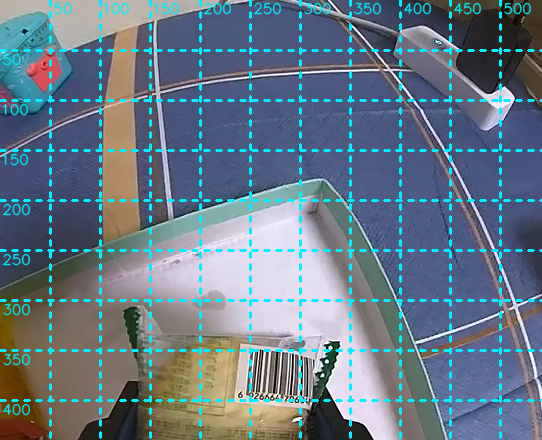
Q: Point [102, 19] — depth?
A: That's 0.326m.
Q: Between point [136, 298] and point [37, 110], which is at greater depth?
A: Point [37, 110] is the farther one.
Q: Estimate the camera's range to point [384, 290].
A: Depth: 0.161m.
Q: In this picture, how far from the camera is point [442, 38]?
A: It's roughly 0.282m from the lens.
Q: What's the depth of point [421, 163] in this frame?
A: Estimated at 0.234m.
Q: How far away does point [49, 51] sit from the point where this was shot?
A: Close to 0.263m.
